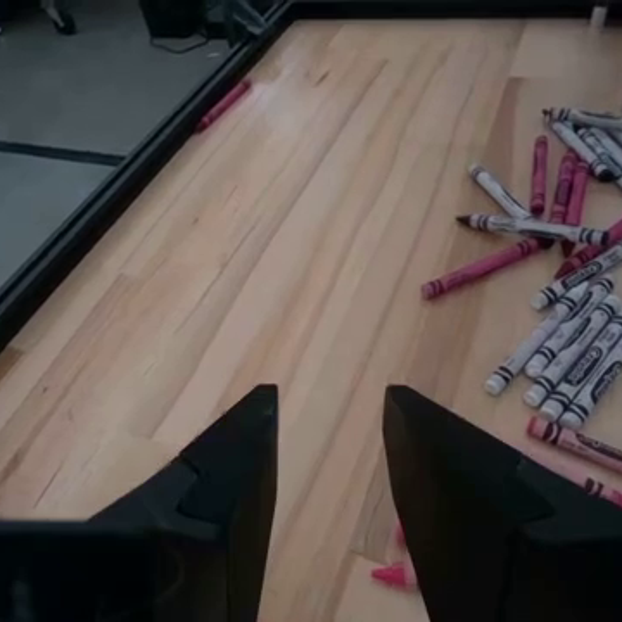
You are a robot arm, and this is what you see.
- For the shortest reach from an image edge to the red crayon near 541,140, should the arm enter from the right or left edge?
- right
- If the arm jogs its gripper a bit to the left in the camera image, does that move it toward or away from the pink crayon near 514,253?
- away from
